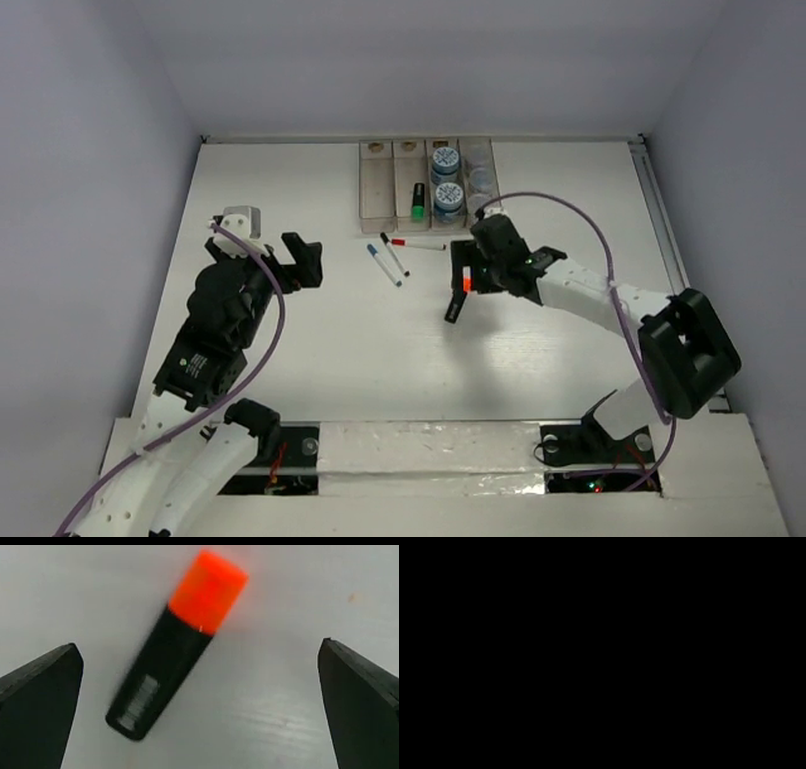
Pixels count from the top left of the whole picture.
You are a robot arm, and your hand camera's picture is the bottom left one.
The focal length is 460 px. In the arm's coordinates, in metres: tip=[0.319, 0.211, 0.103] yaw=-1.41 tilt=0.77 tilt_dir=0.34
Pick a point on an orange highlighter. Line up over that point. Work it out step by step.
Orange highlighter: at (178, 643)
Where the gripper would land: (232, 615)
Offset right in the picture ≈ -0.024 m
Offset up in the picture ≈ -0.012 m
Picture right, in the arm's axes = (cos(yaw), sin(yaw)) = (cos(-1.41), sin(-1.41)) = (0.160, -0.987)
Picture up, in the arm's axes = (-sin(yaw), cos(yaw)) = (0.987, 0.160)
Move = offset right × picture right + offset up × picture up = -0.024 × (0.160, -0.987) + (-0.012) × (0.987, 0.160) = (-0.016, 0.022) m
Goal = tip + move = (0.319, 0.211) + (-0.016, 0.022) = (0.303, 0.233) m
Length of the move = √((-0.016)² + 0.022²) = 0.027 m
Already lined up (within 0.02 m)? 0.027 ≥ 0.02, so no
